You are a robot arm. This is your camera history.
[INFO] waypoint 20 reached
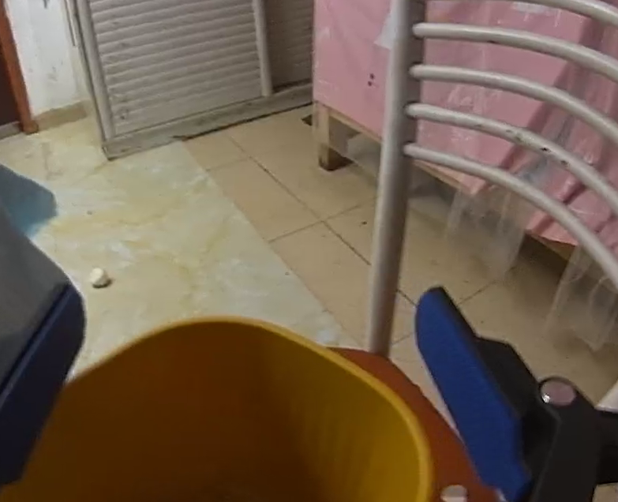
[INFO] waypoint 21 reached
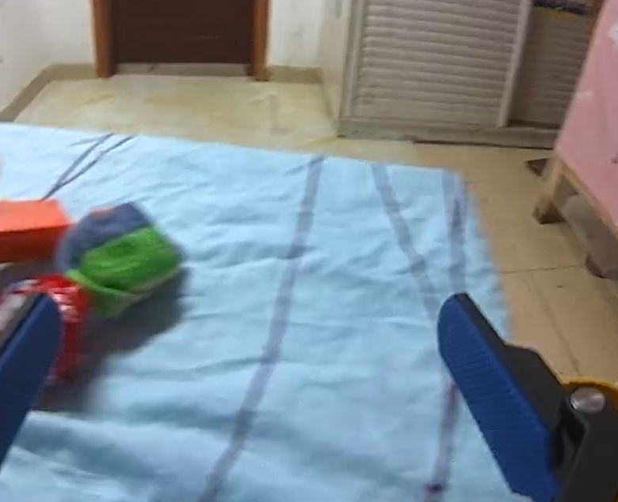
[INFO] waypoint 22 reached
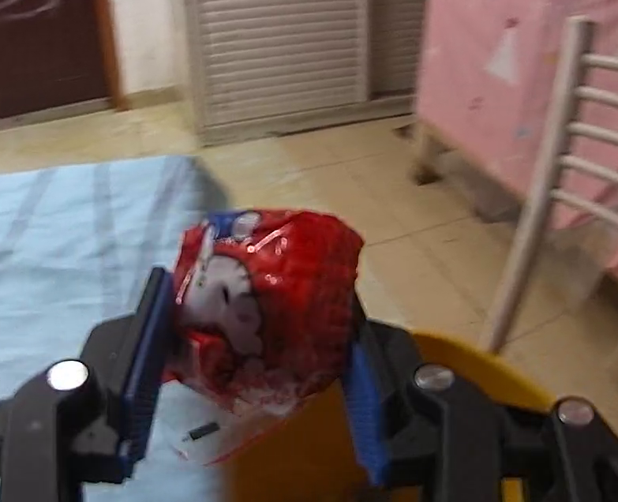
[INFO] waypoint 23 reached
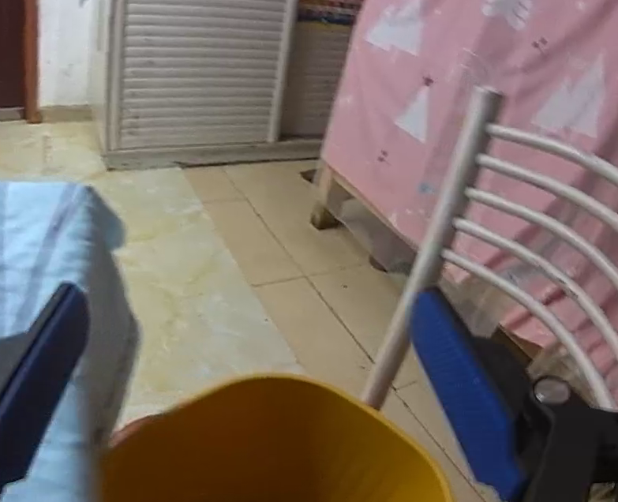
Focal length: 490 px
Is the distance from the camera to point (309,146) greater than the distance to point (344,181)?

Yes.

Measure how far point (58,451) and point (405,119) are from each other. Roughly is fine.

About 1312 millimeters.

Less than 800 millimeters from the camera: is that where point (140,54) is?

No.

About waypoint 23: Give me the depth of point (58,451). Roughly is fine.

About 170 millimeters.

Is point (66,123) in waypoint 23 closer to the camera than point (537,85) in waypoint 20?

No.

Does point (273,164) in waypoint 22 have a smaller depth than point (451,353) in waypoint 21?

No.

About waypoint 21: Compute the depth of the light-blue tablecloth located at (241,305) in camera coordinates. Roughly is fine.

About 237 millimeters.

